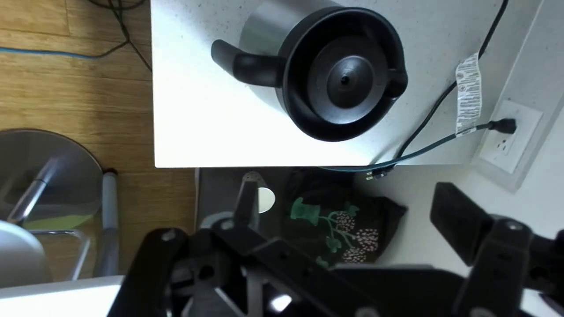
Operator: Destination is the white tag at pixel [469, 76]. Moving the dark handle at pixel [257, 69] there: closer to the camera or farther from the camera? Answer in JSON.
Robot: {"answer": "farther"}
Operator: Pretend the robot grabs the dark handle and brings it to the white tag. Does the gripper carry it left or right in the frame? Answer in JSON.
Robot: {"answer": "right"}
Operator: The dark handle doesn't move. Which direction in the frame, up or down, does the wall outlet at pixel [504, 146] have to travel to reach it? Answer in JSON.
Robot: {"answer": "up"}
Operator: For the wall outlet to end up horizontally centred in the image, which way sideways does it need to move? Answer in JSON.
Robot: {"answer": "left"}
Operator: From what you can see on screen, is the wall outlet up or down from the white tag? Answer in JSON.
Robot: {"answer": "down"}
